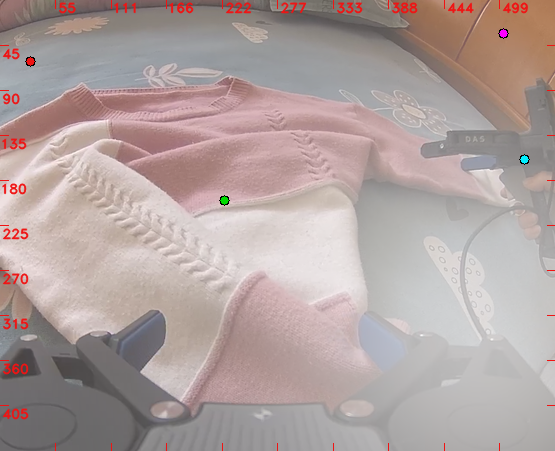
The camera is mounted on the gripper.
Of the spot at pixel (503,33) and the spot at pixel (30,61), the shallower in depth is the spot at pixel (30,61).
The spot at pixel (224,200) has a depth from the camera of 9.6 in.
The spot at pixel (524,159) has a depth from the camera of 10.8 in.
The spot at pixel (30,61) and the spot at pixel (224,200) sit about 19.5 in from each other.
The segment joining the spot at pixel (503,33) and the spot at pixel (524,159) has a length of 23.4 in.
